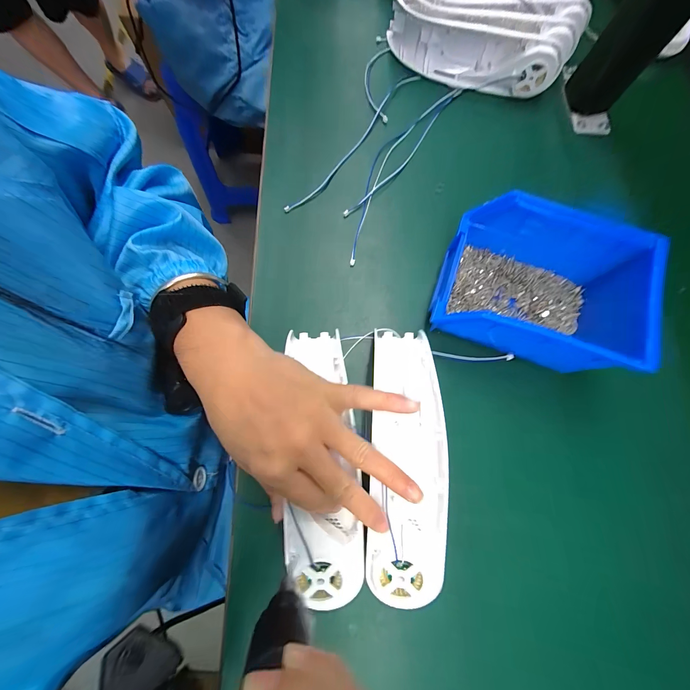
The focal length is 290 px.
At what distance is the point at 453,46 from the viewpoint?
1.048 feet

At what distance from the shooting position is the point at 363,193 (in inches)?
11.80

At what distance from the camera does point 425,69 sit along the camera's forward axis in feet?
1.14

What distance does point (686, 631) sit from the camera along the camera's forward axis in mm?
328

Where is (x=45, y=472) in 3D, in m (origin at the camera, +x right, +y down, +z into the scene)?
(-0.145, 0.061, 0.141)

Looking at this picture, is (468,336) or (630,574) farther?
(630,574)

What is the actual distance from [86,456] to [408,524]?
0.646 feet

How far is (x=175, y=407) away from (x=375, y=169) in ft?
0.97

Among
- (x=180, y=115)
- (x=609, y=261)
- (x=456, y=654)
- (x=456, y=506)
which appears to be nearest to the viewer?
(x=609, y=261)

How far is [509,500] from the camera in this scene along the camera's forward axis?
0.48 meters

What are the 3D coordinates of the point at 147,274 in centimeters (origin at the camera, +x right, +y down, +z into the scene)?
(-14.0, -5.0, 20.8)

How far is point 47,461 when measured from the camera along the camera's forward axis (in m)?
0.14

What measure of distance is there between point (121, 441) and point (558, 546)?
55.8 cm

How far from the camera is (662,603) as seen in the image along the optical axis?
13.86 inches

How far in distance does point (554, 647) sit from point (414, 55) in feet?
2.38

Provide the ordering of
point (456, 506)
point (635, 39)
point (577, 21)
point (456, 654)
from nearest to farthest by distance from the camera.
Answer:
1. point (635, 39)
2. point (577, 21)
3. point (456, 654)
4. point (456, 506)

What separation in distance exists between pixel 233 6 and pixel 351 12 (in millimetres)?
309

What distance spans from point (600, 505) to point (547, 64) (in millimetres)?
570

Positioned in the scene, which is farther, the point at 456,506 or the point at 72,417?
the point at 456,506

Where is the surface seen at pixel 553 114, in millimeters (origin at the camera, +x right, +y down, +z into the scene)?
(242, -268, 341)

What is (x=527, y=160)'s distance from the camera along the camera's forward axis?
0.36m

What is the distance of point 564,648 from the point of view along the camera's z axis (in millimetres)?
347

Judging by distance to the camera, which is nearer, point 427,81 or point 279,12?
point 427,81
